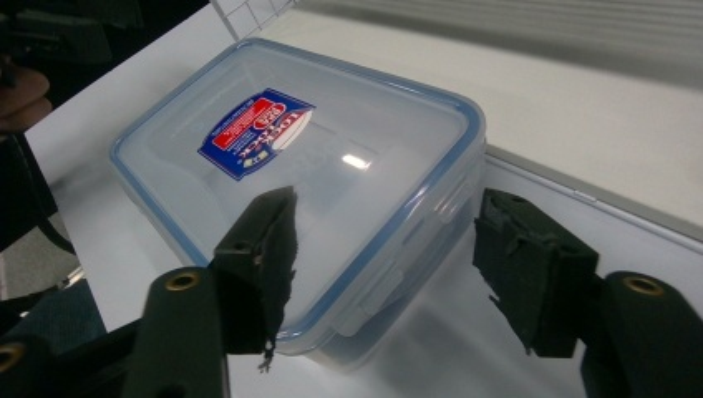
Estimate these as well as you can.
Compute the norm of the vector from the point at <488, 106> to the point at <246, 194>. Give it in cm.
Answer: 14.9 cm
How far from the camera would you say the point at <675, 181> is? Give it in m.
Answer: 0.154 m
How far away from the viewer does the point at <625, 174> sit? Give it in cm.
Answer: 16.3 cm
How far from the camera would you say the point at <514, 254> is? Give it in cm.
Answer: 8.2 cm
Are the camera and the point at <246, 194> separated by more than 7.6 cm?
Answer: Yes
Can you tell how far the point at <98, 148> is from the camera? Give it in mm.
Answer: 372 mm
